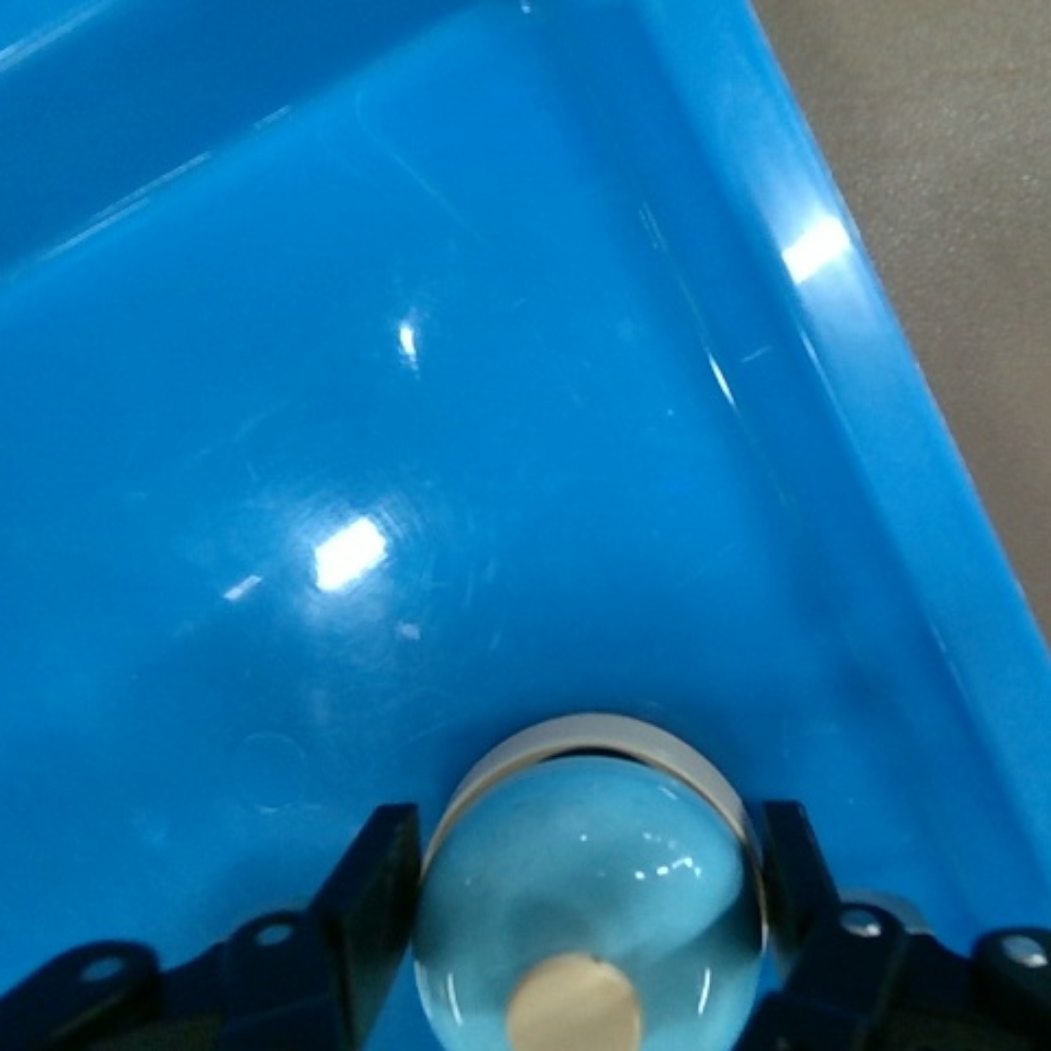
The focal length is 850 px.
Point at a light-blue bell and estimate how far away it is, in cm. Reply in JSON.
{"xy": [592, 885], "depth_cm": 12.4}
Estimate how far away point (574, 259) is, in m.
0.149
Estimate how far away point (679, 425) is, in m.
0.150
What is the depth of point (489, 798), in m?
0.138
